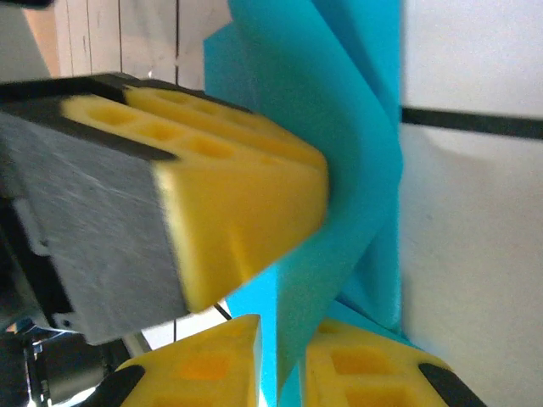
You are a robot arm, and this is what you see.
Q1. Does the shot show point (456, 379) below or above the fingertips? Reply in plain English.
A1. Point (456, 379) appears below the fingertips in the shot.

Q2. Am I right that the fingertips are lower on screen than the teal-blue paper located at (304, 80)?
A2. Yes.

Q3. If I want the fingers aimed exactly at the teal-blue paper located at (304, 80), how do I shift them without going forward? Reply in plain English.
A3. Move the gripper 0.7 centimetres right and 6.2 centimetres up.

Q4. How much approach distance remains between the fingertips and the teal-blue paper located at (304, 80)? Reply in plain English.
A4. It's 2.9 centimetres.

